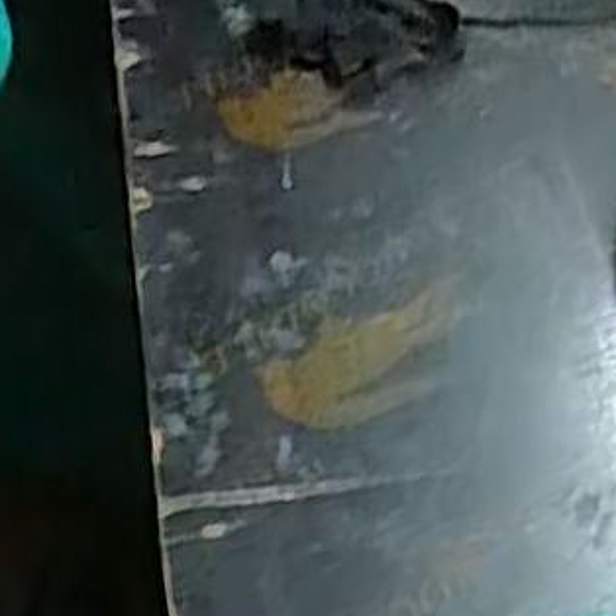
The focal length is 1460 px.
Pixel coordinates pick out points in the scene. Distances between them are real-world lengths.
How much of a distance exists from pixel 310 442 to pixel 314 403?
2.0 centimetres

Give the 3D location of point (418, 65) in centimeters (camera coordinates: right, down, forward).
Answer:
(5.5, -11.9, 72.4)

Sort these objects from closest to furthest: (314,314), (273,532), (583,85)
(273,532), (314,314), (583,85)

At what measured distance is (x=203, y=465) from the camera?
1.969 ft

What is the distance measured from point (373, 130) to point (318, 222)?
0.063 m

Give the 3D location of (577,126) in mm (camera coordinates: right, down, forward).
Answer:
(129, -87, 698)

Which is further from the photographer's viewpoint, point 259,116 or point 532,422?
point 259,116

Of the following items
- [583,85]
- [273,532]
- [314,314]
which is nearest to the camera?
[273,532]

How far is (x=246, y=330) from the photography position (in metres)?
0.639

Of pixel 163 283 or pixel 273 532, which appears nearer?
pixel 273 532

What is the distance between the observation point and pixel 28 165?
1.077m

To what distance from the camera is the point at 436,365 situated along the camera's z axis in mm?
620

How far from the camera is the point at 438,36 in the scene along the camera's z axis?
2.394 ft

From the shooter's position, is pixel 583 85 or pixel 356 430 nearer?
pixel 356 430

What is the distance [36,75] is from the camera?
1071mm

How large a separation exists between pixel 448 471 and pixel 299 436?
0.065 m

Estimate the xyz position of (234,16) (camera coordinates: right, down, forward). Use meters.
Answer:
(-0.037, -0.147, 0.745)

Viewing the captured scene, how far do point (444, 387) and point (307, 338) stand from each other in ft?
0.216

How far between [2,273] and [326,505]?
1.953 ft

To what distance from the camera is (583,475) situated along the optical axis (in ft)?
1.917

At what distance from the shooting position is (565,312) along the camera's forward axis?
2.084 ft

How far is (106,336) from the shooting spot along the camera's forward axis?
3.883 ft

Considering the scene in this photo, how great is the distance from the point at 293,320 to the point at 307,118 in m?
0.120
